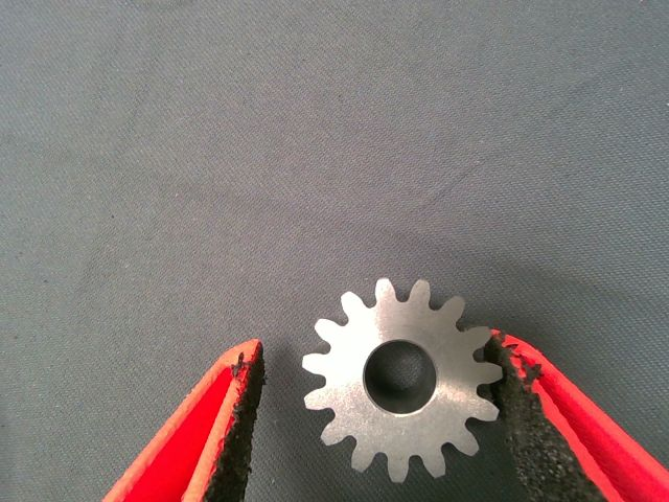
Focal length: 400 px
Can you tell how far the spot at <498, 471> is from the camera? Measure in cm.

9.9

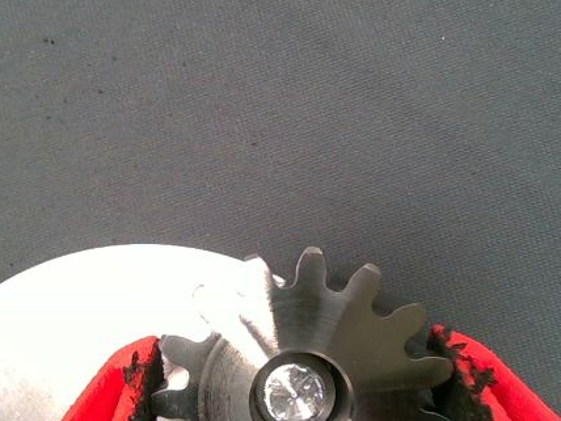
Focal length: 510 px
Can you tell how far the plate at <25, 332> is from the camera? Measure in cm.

11.3

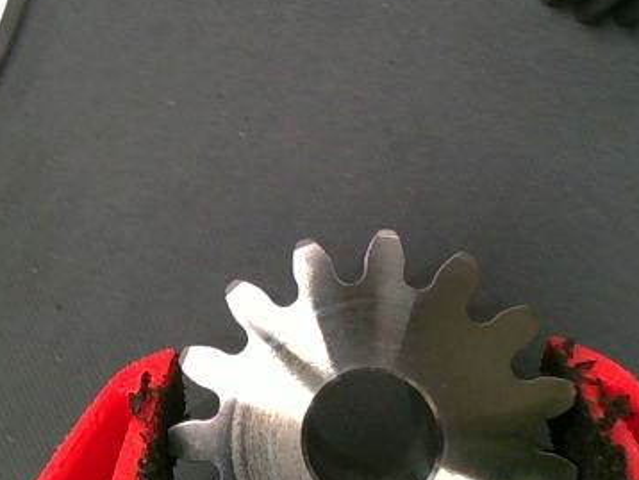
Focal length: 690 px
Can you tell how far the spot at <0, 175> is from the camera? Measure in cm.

13.6

